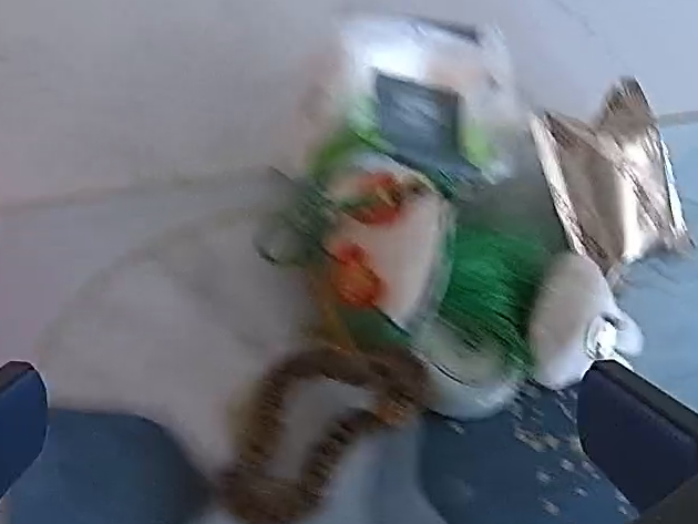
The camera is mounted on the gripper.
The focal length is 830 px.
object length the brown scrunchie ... 3.0 in
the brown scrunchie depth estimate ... 10.3 in
